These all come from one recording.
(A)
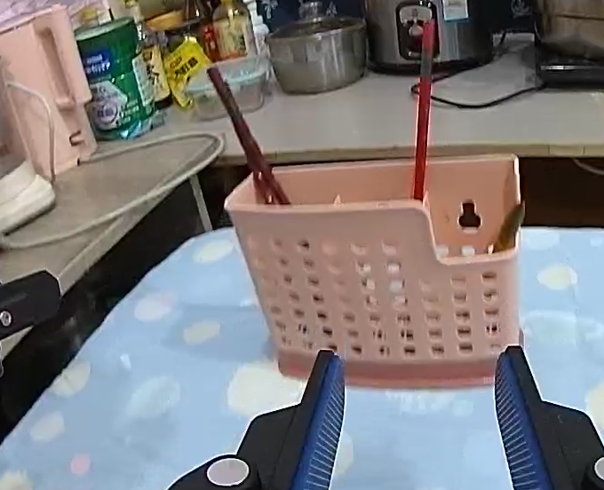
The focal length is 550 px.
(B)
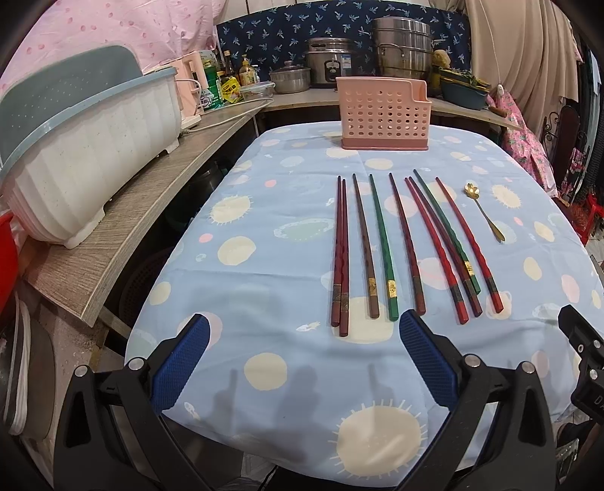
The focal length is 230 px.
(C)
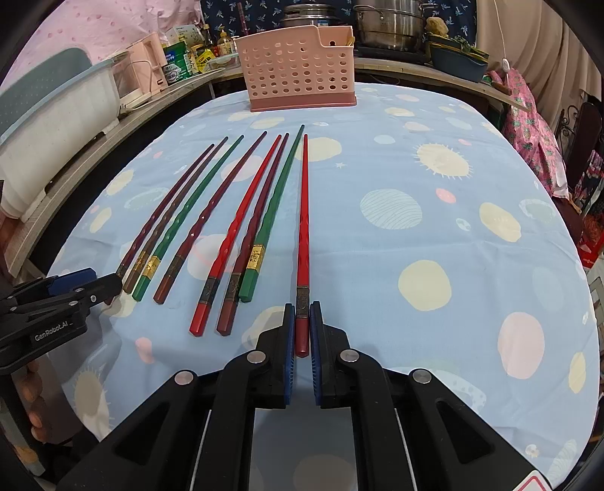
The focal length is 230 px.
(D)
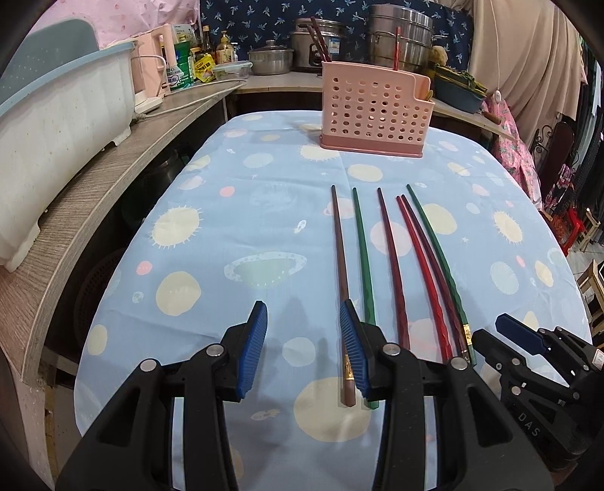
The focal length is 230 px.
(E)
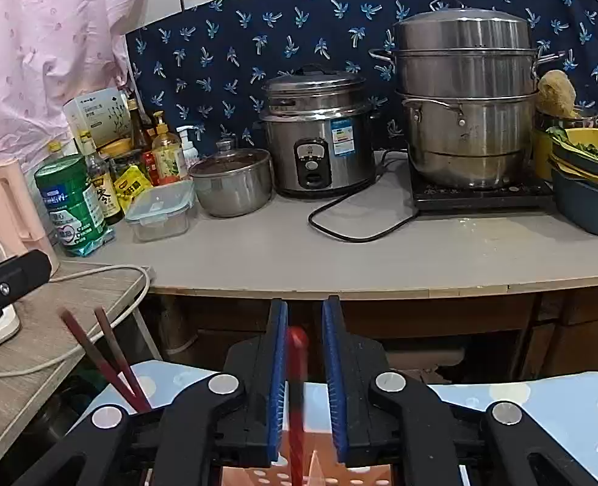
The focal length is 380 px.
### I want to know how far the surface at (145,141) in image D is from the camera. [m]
About 0.273 m.

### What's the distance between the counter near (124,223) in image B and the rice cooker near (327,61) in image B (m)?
About 1.005 m.

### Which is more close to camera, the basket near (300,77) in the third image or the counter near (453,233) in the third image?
The counter.

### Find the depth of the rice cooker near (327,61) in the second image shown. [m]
About 0.781 m.

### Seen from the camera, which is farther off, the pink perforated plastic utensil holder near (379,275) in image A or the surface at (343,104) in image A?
The surface at (343,104) in image A.

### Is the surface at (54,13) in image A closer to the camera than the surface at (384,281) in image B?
No.

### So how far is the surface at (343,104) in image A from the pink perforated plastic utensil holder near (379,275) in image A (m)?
About 0.592 m.

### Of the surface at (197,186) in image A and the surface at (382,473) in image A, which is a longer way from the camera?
The surface at (197,186) in image A.

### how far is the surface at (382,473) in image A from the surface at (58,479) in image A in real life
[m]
About 0.252 m.

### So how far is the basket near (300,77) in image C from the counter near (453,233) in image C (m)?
About 0.322 m.

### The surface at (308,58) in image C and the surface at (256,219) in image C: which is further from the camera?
The surface at (308,58) in image C.

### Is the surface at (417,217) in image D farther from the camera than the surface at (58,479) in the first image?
No.

